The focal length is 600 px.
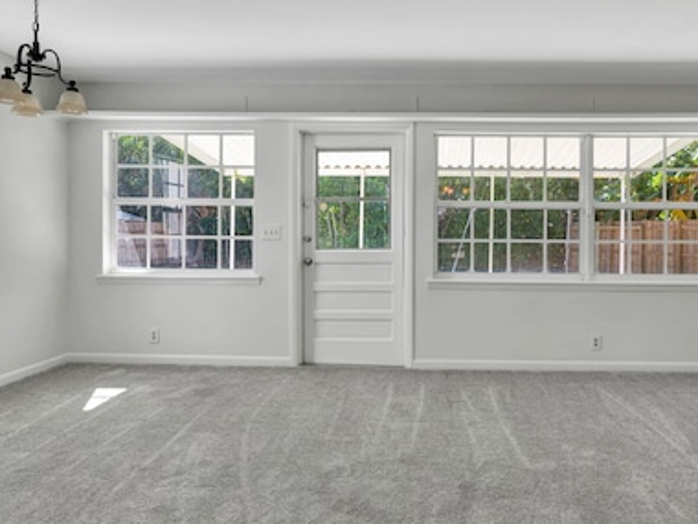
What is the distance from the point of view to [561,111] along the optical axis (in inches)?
198

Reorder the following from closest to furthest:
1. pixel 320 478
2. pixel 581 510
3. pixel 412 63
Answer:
pixel 581 510, pixel 320 478, pixel 412 63

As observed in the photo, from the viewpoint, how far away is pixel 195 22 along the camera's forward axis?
13.2 feet

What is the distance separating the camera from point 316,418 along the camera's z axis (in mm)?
3883

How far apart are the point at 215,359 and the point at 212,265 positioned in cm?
85

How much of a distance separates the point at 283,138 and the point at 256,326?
5.55 ft

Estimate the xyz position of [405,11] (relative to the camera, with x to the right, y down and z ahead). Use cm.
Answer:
(35, -153, 363)

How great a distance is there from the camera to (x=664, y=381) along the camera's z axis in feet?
15.1

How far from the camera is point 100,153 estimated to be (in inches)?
222

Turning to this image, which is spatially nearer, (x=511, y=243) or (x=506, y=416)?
(x=506, y=416)

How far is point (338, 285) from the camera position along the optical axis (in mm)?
5505

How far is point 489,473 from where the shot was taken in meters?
2.87

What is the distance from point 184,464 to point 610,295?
146 inches

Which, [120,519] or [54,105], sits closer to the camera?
[120,519]

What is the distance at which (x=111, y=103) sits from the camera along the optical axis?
18.2ft

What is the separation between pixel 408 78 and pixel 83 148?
2.98 metres

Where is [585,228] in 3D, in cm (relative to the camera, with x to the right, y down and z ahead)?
(213, -30, 518)

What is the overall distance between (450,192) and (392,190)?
21.0 inches

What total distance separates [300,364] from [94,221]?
7.39 feet

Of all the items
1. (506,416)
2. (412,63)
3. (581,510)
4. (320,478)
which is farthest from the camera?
(412,63)

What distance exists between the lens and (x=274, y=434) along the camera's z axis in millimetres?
3572

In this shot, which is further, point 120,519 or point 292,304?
point 292,304

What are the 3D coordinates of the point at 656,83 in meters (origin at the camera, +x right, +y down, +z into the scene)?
(2.66, -1.54, 4.87)
